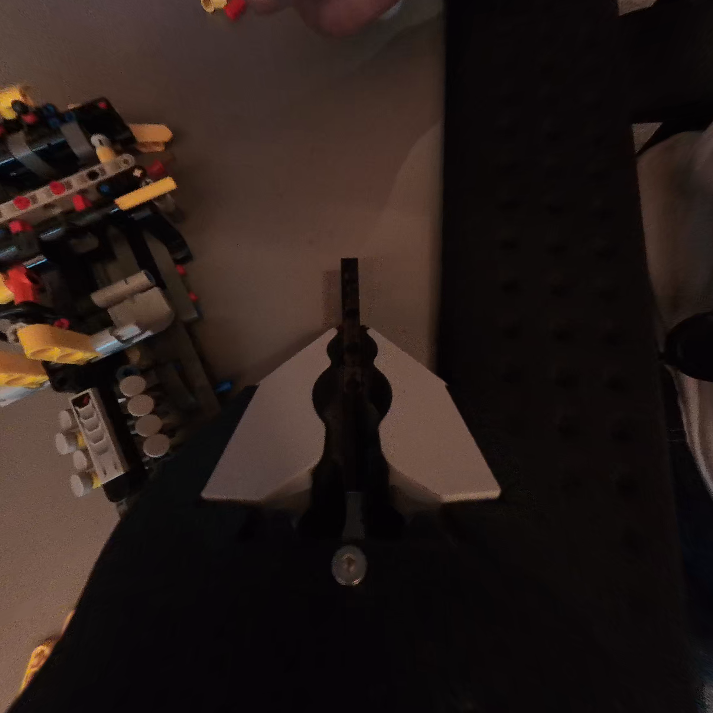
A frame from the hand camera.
What's farther from the viewpoint: point (660, 100) or point (157, 194)? Tell me briefly.

Point (660, 100) is more distant.

Need to know if point (117, 455) is further from the camera than point (485, 403). Yes or no?

No

Which is at less depth: point (15, 328) or point (111, 50)? Tell me briefly.

That's point (15, 328).

